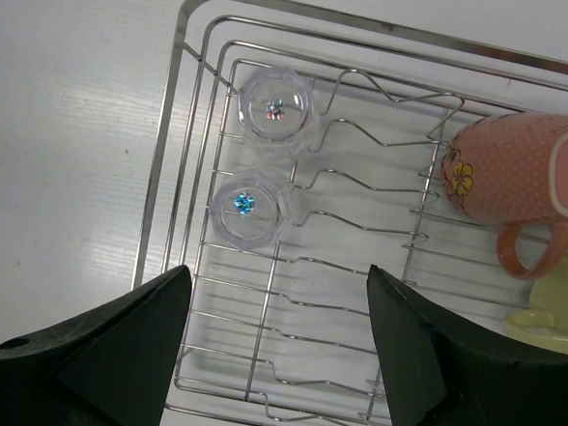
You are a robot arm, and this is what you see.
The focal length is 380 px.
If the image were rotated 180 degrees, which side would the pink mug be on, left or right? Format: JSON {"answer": "left"}
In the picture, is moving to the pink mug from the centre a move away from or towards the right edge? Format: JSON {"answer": "towards"}
